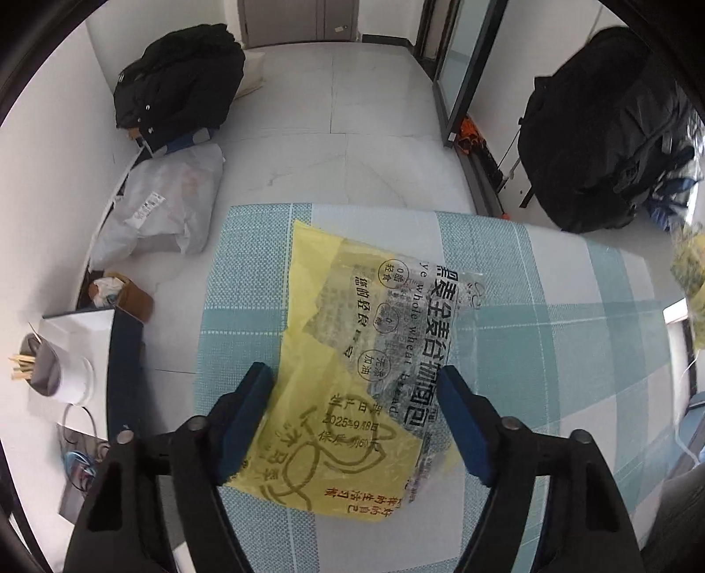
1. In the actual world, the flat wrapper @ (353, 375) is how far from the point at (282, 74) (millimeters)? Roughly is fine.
1561 mm
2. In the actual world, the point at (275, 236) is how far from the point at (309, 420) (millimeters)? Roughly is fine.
99 mm
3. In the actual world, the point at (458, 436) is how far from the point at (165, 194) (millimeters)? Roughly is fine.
734 mm
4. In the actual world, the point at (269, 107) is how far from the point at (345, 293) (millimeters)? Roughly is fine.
1148 mm
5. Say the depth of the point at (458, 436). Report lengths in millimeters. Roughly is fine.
85 mm
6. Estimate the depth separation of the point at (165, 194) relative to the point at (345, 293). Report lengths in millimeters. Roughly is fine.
409 mm
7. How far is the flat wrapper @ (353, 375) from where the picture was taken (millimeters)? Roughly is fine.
102 mm
